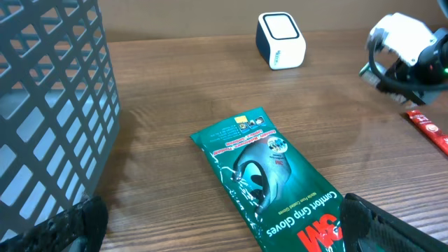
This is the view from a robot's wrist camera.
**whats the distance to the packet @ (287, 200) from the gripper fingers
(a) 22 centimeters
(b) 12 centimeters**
a

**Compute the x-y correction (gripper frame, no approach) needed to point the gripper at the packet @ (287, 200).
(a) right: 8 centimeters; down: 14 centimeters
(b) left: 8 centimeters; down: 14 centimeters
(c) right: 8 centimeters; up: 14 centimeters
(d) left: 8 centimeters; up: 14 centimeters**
a

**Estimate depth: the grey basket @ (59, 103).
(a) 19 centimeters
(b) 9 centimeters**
a

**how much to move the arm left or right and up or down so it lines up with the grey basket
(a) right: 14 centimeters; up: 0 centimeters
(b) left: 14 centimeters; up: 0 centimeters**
b

